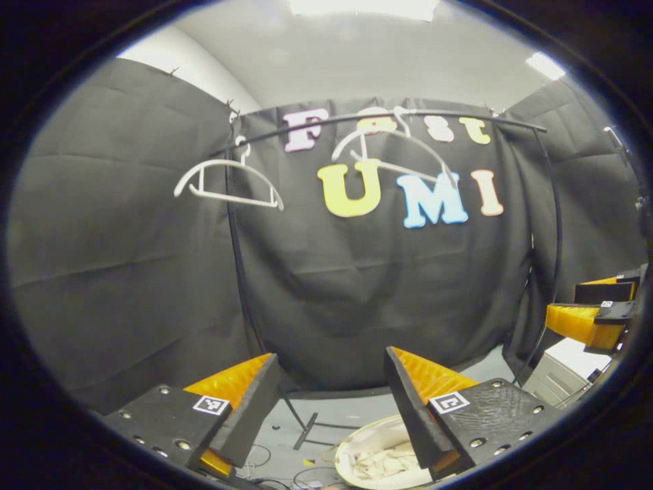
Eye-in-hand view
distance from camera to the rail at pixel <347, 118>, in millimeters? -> approx. 432 millimeters
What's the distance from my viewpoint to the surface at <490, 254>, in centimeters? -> approx. 93.3 centimeters
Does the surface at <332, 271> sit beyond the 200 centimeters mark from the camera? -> no
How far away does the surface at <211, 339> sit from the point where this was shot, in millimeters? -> approx. 798 millimeters
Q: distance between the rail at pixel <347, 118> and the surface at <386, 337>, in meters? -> approx. 1.099 meters
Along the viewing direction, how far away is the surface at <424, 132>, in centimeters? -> approx. 96.0 centimeters
